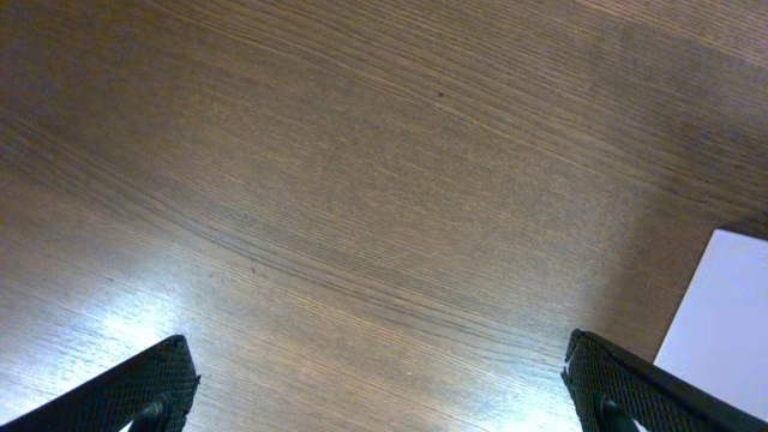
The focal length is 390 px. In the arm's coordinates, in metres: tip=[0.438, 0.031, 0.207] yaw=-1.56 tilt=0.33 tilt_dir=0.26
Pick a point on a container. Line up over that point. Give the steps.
Container: at (720, 318)
Where the gripper would land: (407, 221)
Offset right in the image ≈ 0.234 m
Offset up in the image ≈ -0.067 m
Image right, in the arm's axes = (cos(yaw), sin(yaw)) = (cos(-1.56), sin(-1.56)) = (0.011, -1.000)
Image up, in the arm's axes = (-sin(yaw), cos(yaw)) = (1.000, 0.011)
Move = offset right * image right + offset up * image up = 0.234 * (0.011, -1.000) + (-0.067) * (1.000, 0.011) = (-0.064, -0.235) m
Goal = tip + move = (0.438, 0.031) + (-0.064, -0.235) = (0.374, -0.204) m
Distance to move = sqrt((-0.064)^2 + (-0.235)^2) = 0.244 m
Lined up before the move (within 0.02 m)? 0.244 >= 0.02, so no
